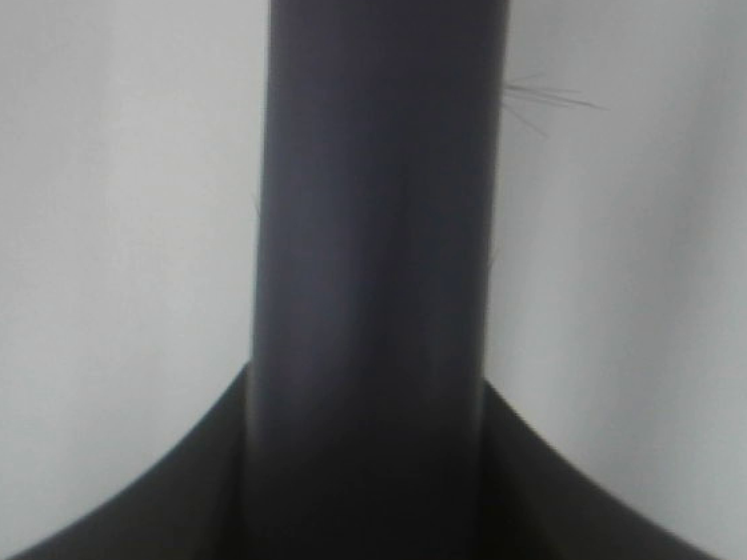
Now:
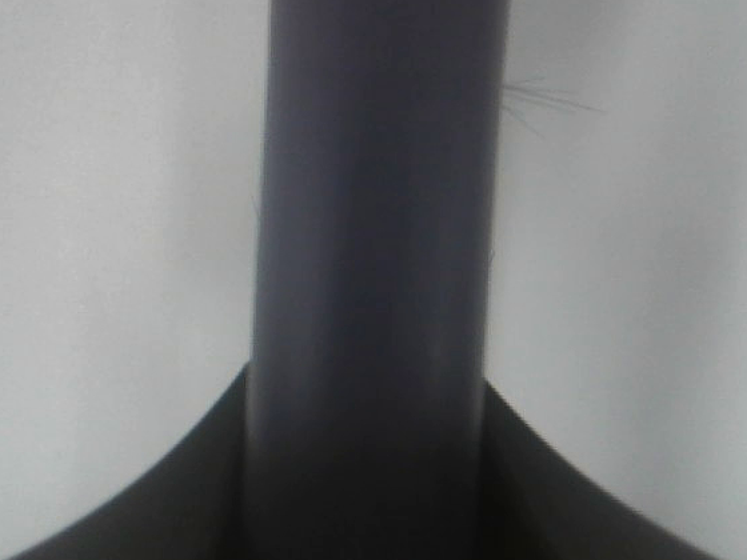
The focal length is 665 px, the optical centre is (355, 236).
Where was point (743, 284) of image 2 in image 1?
[671, 235]
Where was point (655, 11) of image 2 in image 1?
[605, 23]
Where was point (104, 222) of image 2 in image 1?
[193, 161]
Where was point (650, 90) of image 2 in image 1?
[600, 82]
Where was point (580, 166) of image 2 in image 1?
[546, 137]
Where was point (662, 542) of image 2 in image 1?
on the gripper
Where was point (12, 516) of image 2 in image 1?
[111, 380]
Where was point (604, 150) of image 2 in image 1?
[565, 126]
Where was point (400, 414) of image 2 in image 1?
moved
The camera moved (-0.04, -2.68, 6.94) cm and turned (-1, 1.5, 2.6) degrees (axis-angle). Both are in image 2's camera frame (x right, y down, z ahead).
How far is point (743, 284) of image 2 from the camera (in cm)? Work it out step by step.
Match in image 1: (671, 235)
Lens distortion: small
Without the rotation = (671, 235) rotated by (1, -1.5, -2.6) degrees = (649, 210)
Shift in x = 649 - 743 = -94 px
Pixels from centre = 649 - 355 = 294 px
Depth = (focal length * move right - pixels from centre * move ahead) / shift = (665 * (-0.04) - 294 * 6.94) / (-94) = (-26.6 - 2040.36) / (-94) = -2066.96 / (-94) = 22.0 cm
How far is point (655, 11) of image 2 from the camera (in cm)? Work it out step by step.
Match in image 1: (605, 23)
Lens distortion: small
Without the rotation = (605, 23) rotated by (1, -1.5, -2.6) degrees = (577, 1)
Shift in x = 577 - 655 = -78 px
Pixels from centre = 577 - 355 = 222 px
Depth = (focal length * move right - pixels from centre * move ahead) / shift = (665 * (-0.04) - 222 * 6.94) / (-78) = (-26.6 - 1540.68) / (-78) = -1567.28 / (-78) = 20.1 cm
